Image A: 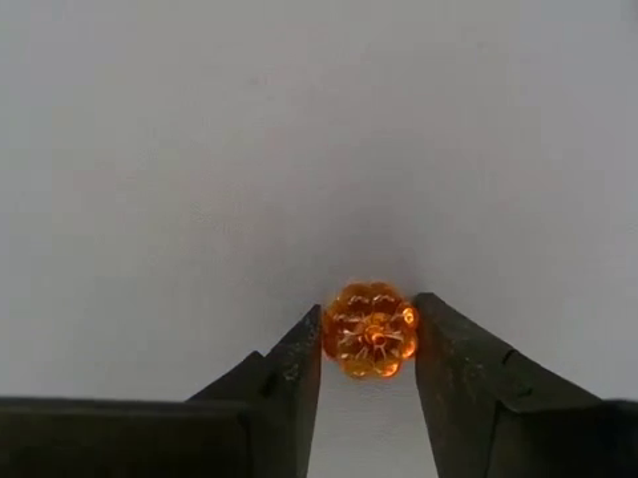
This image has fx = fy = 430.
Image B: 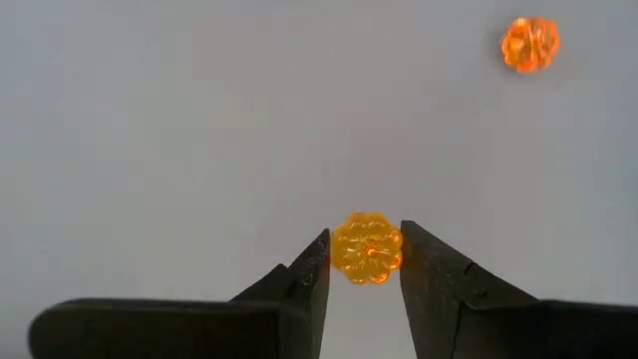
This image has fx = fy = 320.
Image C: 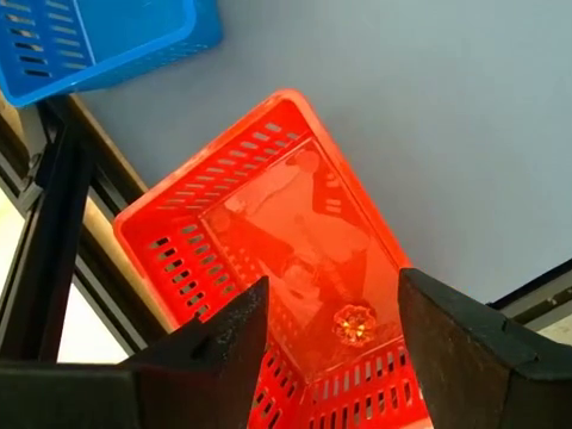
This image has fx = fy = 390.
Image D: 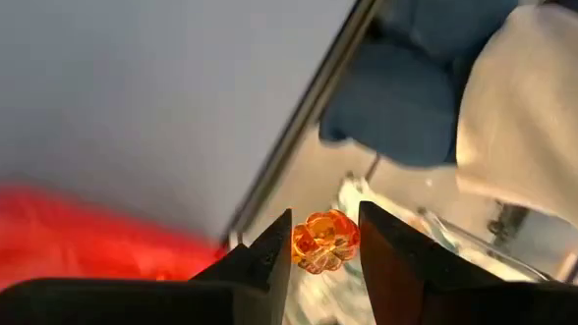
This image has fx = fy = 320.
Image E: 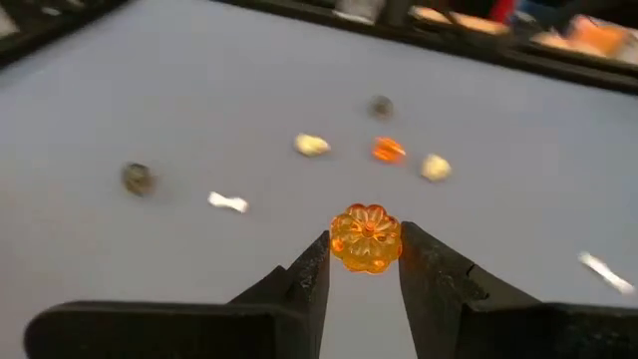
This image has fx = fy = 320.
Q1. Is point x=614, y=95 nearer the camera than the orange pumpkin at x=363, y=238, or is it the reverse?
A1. The orange pumpkin at x=363, y=238 is nearer the lens.

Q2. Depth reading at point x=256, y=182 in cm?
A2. It's about 25.5 centimeters away.

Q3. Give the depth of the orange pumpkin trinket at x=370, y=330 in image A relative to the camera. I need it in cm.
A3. Looks like 9.6 centimeters.

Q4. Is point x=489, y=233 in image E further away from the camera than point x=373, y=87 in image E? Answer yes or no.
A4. No.

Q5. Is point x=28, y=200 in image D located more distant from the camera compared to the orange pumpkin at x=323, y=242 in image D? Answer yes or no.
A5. Yes.

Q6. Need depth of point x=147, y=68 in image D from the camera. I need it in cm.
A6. It's roughly 14.7 centimeters from the lens.

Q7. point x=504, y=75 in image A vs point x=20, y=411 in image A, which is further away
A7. Point x=504, y=75 in image A is further.

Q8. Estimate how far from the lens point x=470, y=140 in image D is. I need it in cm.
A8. The camera is 56.6 centimeters from point x=470, y=140 in image D.

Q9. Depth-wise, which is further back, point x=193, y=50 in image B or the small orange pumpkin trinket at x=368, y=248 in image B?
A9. Looks like point x=193, y=50 in image B.

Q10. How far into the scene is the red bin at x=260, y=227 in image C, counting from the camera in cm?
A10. Somewhere near 22.4 centimeters.

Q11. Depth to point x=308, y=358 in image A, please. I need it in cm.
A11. That's 7.2 centimeters.

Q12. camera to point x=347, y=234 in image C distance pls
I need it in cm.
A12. About 21.0 centimeters.

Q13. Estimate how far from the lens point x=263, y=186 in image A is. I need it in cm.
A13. Point x=263, y=186 in image A sits about 10.4 centimeters away.

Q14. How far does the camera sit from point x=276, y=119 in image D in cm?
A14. Its depth is about 21.3 centimeters.

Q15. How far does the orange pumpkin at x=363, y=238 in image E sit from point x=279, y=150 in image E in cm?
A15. Roughly 19.6 centimeters.

